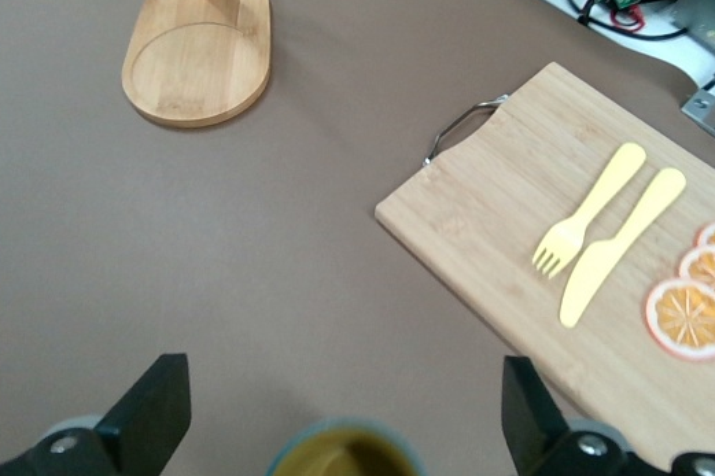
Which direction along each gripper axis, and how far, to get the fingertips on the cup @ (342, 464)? Left 0.010 m, down 0.097 m, forward 0.111 m.
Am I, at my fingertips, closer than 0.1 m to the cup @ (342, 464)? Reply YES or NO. NO.
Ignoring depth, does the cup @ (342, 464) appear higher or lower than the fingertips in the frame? Lower.
